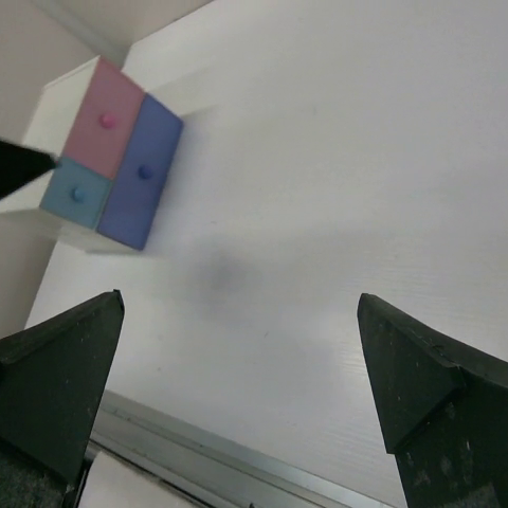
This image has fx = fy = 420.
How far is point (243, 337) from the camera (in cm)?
44.1
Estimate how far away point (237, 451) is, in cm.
40.2
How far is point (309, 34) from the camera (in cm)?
55.4
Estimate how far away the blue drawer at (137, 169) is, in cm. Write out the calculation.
Physical size: about 7.4 cm
Edge pixels: (120, 164), (166, 179)
Size in the image = sqrt((166 - 120)^2 + (179 - 164)^2) = 48 px
Distance from the camera = focal length * physical size / size in the image = 420 * 7.4 / 48 = 64.8 cm
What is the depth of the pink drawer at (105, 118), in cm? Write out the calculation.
Physical size: about 7.3 cm
Edge pixels: (80, 108), (131, 129)
Size in the image = sqrt((131 - 80)^2 + (129 - 108)^2) = 55 px
Distance from the camera = focal length * physical size / size in the image = 420 * 7.3 / 55 = 55.7 cm
